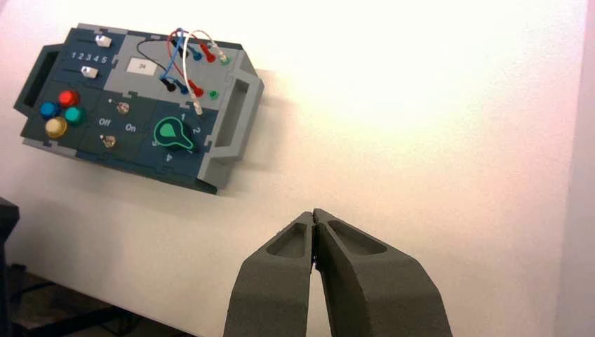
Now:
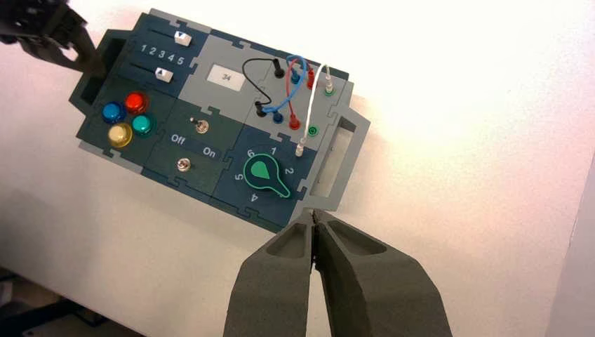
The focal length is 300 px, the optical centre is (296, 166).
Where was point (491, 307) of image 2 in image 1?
[503, 262]
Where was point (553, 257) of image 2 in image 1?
[557, 207]
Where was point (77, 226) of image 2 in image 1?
[98, 228]
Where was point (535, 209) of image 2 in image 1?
[533, 164]
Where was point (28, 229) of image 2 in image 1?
[54, 235]
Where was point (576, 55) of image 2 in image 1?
[549, 19]
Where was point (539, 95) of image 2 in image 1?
[520, 59]
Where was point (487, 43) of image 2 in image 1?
[464, 20]
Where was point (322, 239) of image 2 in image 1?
on the gripper
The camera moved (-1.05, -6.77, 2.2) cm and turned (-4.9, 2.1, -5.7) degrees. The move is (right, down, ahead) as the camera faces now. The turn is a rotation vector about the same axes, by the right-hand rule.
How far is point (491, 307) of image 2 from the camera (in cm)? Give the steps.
Match in image 1: (503, 262)
Lens distortion: small
Corrected for the turn = (503, 262) rotated by (4.9, -2.1, 5.7) degrees = (474, 251)
Parallax in y = 251 - 307 = -56 px
Pixels from centre = 251 - 166 = 85 px
Depth = (focal length * move down - pixels from centre * move ahead) / parallax = (300 * (-6.77) - 85 * 2.2) / (-56) = (-2031 - 187) / (-56) = -2218 / (-56) = 39.6 cm
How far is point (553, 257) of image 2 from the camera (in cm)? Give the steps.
Match in image 1: (557, 207)
Lens distortion: small
Corrected for the turn = (557, 207) rotated by (4.9, -2.1, 5.7) degrees = (532, 204)
Parallax in y = 204 - 257 = -53 px
Pixels from centre = 204 - 166 = 38 px
Depth = (focal length * move down - pixels from centre * move ahead) / parallax = (300 * (-6.77) - 38 * 2.2) / (-53) = (-2031 - 83.6) / (-53) = -2114.6 / (-53) = 39.9 cm
